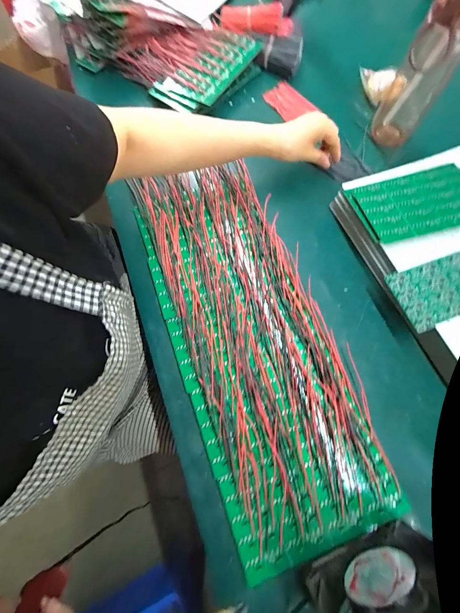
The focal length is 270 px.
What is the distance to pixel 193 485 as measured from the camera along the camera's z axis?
0.998 ft

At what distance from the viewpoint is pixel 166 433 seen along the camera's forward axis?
0.438 metres

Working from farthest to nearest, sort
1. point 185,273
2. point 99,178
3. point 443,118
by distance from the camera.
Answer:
point 443,118 > point 185,273 > point 99,178

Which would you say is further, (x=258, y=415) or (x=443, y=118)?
(x=443, y=118)

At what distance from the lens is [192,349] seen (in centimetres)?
35.3

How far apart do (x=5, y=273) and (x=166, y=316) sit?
21.5 centimetres

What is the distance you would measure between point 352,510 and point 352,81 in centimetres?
73.1

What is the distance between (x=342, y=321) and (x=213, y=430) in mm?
223

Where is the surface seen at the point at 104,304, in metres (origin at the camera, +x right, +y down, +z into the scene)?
(-0.105, -0.002, 0.221)

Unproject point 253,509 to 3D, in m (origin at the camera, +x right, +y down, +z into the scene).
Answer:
(0.025, 0.222, 0.291)

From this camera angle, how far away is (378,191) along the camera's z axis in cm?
38.8

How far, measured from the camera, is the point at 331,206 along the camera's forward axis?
42.9 cm

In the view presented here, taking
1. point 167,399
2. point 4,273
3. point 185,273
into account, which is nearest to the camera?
point 4,273

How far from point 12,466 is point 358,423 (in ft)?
1.108

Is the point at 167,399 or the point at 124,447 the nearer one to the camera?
the point at 167,399

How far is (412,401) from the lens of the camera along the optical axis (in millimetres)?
338

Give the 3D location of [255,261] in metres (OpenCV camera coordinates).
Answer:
(0.037, -0.067, 0.397)

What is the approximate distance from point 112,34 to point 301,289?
1.965 ft

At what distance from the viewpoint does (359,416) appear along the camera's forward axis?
321 mm

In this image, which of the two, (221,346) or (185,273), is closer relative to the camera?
(221,346)

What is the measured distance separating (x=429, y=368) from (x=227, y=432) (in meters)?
0.277

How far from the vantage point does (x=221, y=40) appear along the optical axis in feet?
1.677

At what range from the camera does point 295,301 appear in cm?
37.2
